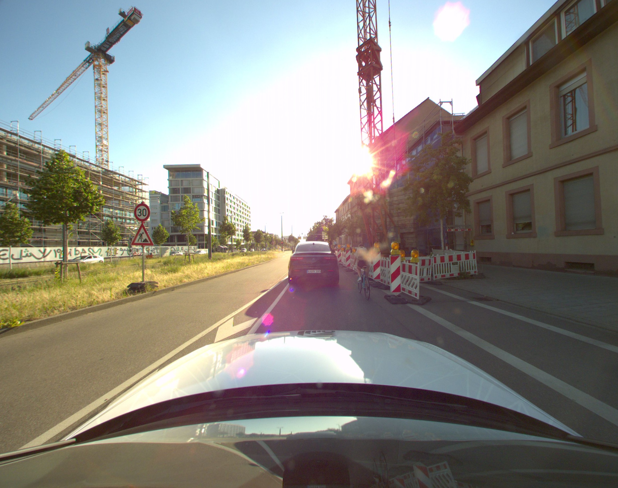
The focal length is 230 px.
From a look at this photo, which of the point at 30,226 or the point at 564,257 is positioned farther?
the point at 30,226

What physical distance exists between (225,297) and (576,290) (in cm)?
1000

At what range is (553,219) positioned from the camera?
947cm

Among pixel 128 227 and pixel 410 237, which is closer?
pixel 410 237

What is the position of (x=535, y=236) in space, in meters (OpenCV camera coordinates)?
(9.81, -0.26, 10.22)

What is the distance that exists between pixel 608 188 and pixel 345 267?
1172 cm

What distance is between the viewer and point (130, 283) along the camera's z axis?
8.91 meters

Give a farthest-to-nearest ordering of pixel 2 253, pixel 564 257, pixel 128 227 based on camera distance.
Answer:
pixel 128 227, pixel 2 253, pixel 564 257

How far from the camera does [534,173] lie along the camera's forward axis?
10.1 meters

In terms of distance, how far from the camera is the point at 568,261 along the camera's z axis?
9.10 metres

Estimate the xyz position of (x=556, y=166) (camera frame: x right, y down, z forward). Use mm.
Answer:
(9702, -3011, 9242)

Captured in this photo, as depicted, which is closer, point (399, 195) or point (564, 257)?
point (564, 257)

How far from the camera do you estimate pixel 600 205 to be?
7924 millimetres

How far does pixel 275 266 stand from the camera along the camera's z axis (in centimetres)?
1760

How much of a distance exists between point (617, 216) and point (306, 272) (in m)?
10.3

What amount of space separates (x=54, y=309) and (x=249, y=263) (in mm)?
12234

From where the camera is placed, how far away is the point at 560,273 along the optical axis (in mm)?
8869

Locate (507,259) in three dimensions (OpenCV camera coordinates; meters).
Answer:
(9.79, 0.85, 11.65)

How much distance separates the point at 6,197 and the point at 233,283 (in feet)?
168

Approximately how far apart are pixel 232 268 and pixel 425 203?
11460 millimetres

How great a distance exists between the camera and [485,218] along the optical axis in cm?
1322

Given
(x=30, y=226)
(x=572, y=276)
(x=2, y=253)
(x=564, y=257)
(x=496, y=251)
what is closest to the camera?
(x=572, y=276)

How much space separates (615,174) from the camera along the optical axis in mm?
7520
